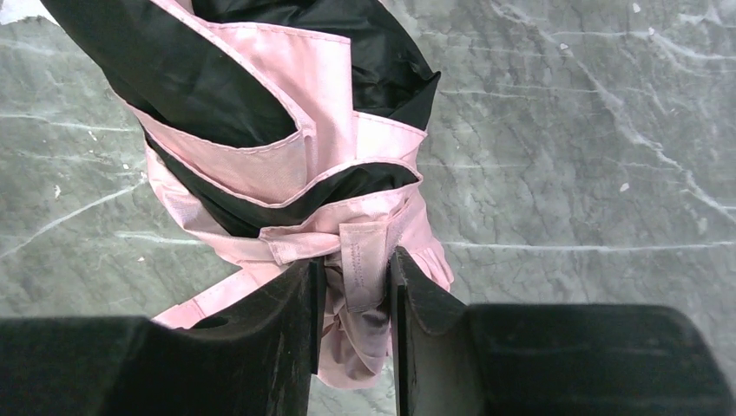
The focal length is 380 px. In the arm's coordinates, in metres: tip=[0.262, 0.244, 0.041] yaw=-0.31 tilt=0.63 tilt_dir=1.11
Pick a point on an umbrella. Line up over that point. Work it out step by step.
Umbrella: at (287, 130)
Spot straight below the gripper: (360, 253)
Offset right in the picture ≈ -0.021 m
Offset up in the picture ≈ 0.050 m
Picture right, in the arm's axes = (cos(yaw), sin(yaw)) = (cos(-0.31), sin(-0.31)) = (0.952, -0.305)
Picture up, in the arm's axes = (-sin(yaw), cos(yaw)) = (0.305, 0.952)
Move = offset right × picture right + offset up × picture up = -0.021 × (0.952, -0.305) + 0.050 × (0.305, 0.952) = (-0.005, 0.054) m
Target = tip + move = (0.262, 0.244) + (-0.005, 0.054) = (0.257, 0.298) m
Length of the move = √((-0.005)² + 0.054²) = 0.054 m
Lined up to begin with (within 0.02 m)? 0.054 ≥ 0.02, so no
